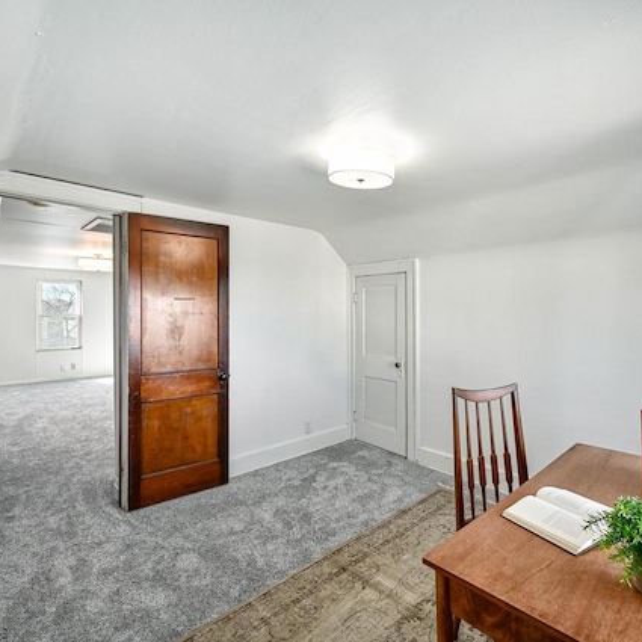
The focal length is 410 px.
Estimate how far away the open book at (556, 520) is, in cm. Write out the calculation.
Endpoints: (508, 506), (596, 545)
True size ≈ 30.5 cm
Size in the image = √((596 − 508)² + (545 − 506)²) = 96 px
Depth = focal length × true size ÷ size in the image = 410 × 30.5 ÷ 96 = 130.3 cm
